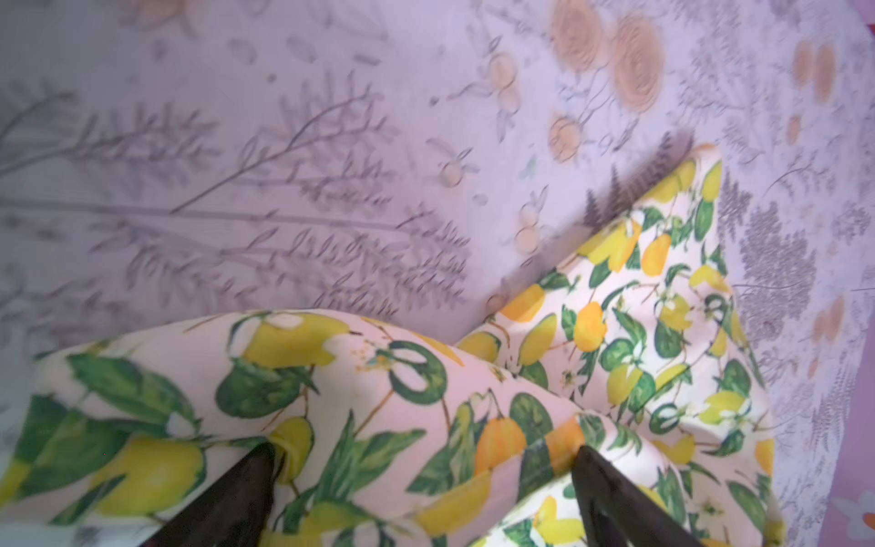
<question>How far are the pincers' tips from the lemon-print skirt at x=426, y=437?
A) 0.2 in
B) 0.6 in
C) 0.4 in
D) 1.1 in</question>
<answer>D)</answer>
